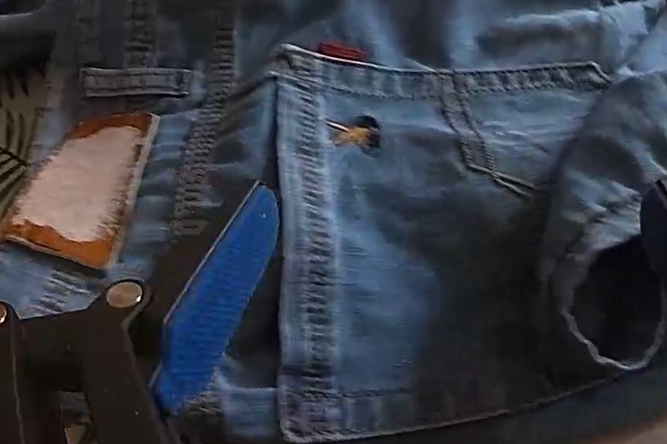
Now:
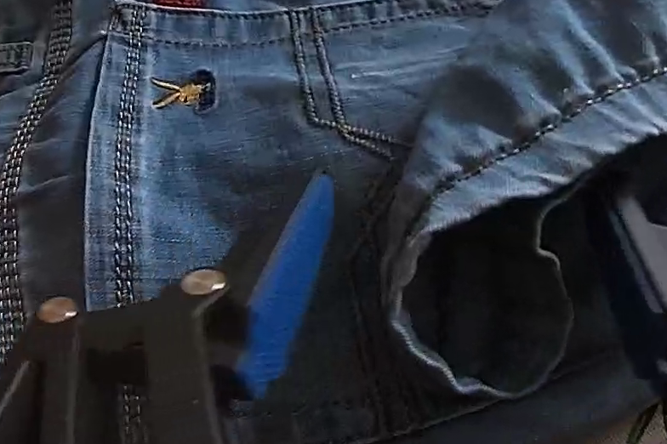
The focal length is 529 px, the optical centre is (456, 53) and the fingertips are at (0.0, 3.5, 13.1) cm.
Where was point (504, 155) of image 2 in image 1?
[635, 202]
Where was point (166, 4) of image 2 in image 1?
[330, 55]
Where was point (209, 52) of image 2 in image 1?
[370, 101]
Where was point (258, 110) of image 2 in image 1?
[420, 153]
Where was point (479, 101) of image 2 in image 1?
[609, 162]
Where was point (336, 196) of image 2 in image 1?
[490, 225]
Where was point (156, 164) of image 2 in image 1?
[335, 191]
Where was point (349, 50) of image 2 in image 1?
[490, 110]
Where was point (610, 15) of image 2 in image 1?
out of view
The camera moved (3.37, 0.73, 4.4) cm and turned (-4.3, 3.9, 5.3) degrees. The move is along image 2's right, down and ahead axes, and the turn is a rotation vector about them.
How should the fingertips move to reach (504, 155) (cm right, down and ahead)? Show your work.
Match in image 1: (635, 202)
Lens distortion: too large to triangulate
Estimated depth ~ 10.3 cm
Right of the camera = (x - centre x) * depth / focal length = (504 - 456) * 10.3 / 529 = 0.9 cm
Down from the camera = (y - centre y) * depth / focal length = (155 - 53) * 10.3 / 529 = 2.0 cm
From the fingertips = (right, down, depth) - fingertips = (0.9, 2.0, 10.3) - (0.0, 3.5, 13.1) = (0.9, -1.5, -2.8) cm
Between the fingers? no
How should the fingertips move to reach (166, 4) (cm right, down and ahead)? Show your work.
Match in image 1: (330, 55)
Lens distortion: too large to triangulate
Estimated depth ~ 16.4 cm
Right of the camera ~ -10.1 cm
Down from the camera ~ -1.7 cm
From the fingertips = (right, down, depth) - fingertips = (-10.1, -1.7, 16.4) - (0.0, 3.5, 13.1) = (-10.1, -5.2, 3.3) cm
Between the fingers? no
